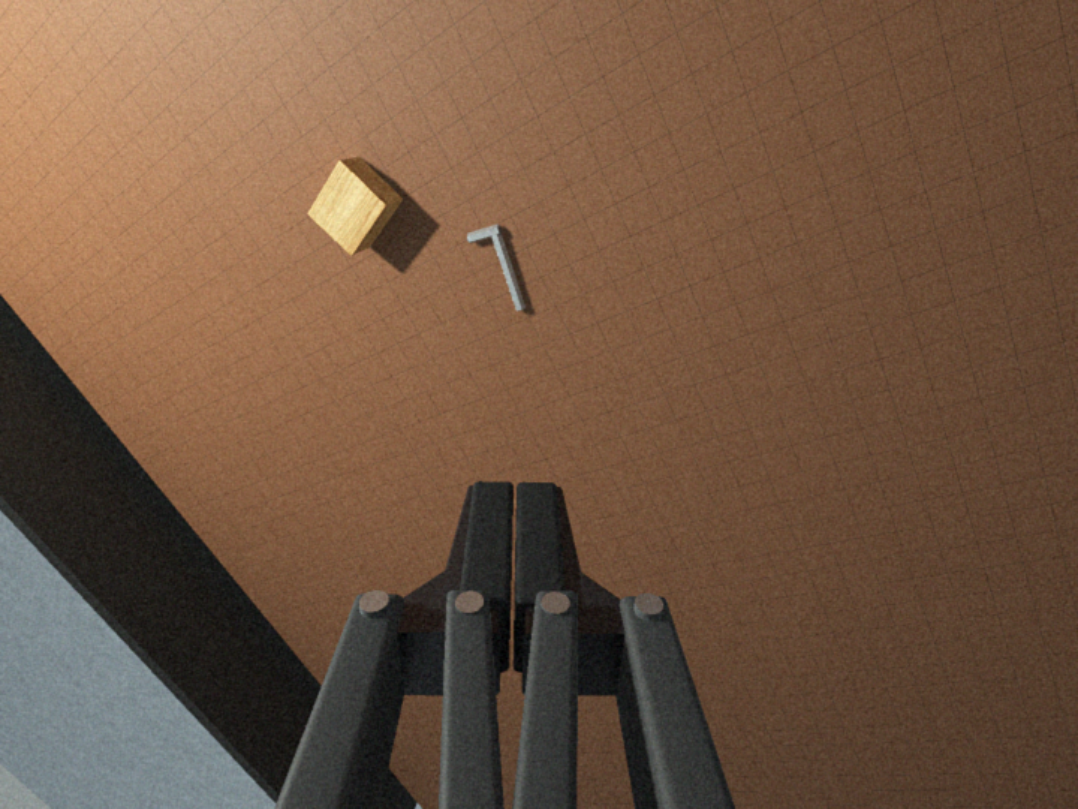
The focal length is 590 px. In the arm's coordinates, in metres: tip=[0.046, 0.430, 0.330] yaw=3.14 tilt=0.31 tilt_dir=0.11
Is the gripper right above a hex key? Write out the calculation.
Hex key: at (503, 259)
Going straight down, the gripper lands at: (655, 236)
Gap right in the picture ≈ -0.099 m
Gap up in the picture ≈ -0.024 m
Picture right, in the arm's axes = (cos(yaw), sin(yaw)) = (cos(3.14), sin(3.14)) = (-1.000, 0.002)
Picture up, in the arm's axes = (-sin(yaw), cos(yaw)) = (-0.002, -1.000)
Move = gap right * picture right + gap up * picture up = -0.099 * (-1.000, 0.002) + (-0.024) * (-0.002, -1.000) = (0.099, 0.024) m
Goal = tip + move = (0.046, 0.430) + (0.099, 0.024) = (0.145, 0.454) m
Distance to move = sqrt(0.099^2 + 0.024^2) = 0.102 m
Lined up (within 0.02 m)? 0.102 >= 0.02, so no
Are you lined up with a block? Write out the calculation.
Block: at (354, 205)
Going straight down, the gripper lands at: (655, 236)
Gap right in the picture ≈ -0.198 m
Gap up in the picture ≈ 0.006 m
Picture right, in the arm's axes = (cos(yaw), sin(yaw)) = (cos(3.14), sin(3.14)) = (-1.000, 0.002)
Picture up, in the arm's axes = (-sin(yaw), cos(yaw)) = (-0.002, -1.000)
Move = gap right * picture right + gap up * picture up = -0.198 * (-1.000, 0.002) + 0.006 * (-0.002, -1.000) = (0.198, -0.006) m
Goal = tip + move = (0.046, 0.430) + (0.198, -0.006) = (0.244, 0.424) m
Distance to move = sqrt(0.198^2 + (-0.006)^2) = 0.198 m
Lined up (within 0.02 m)? 0.198 >= 0.02, so no
